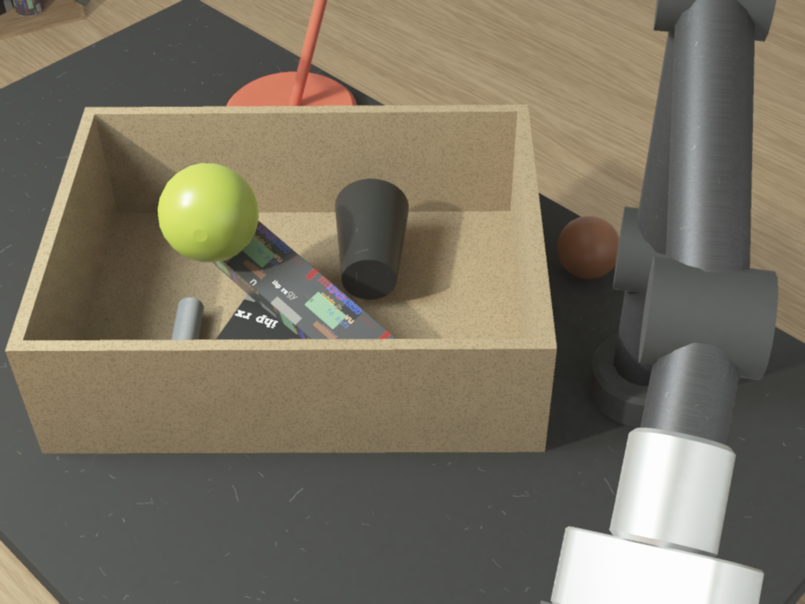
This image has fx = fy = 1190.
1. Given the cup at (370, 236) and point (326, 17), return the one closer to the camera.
It looks like the cup at (370, 236) is nearer.
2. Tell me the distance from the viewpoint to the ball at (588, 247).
The depth is 104.7 centimeters.
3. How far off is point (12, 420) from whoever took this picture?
97.6 centimeters.
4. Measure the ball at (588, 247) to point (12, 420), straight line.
Close to 50.8 centimeters.
